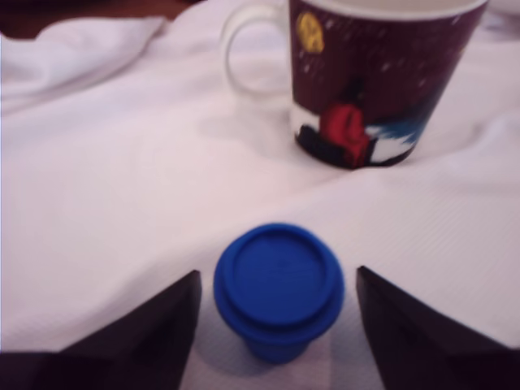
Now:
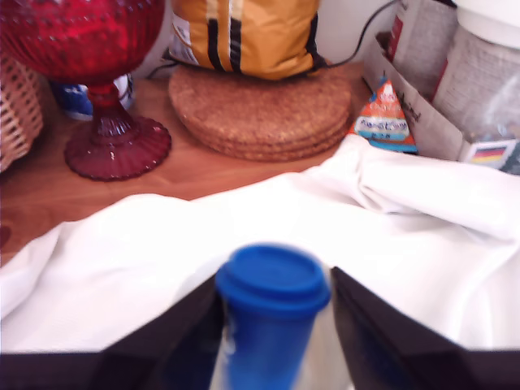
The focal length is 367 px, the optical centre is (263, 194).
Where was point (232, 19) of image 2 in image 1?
out of view
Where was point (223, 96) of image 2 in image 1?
out of view
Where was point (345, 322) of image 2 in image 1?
on the gripper
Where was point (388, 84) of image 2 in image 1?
out of view
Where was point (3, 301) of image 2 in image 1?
[125, 37]
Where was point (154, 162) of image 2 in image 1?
out of view
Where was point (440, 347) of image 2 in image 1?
on the gripper
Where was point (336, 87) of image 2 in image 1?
out of view
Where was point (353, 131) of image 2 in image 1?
out of view
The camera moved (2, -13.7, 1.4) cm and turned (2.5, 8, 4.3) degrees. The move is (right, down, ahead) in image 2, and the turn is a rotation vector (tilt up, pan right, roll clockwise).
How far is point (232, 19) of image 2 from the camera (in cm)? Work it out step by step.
Same point in image 1: out of view, so can't triangulate
Depth by eye ≈ 32.1 cm
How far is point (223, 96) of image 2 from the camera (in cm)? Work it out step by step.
Same point in image 1: out of view, so can't triangulate
Depth by eye ≈ 35.7 cm
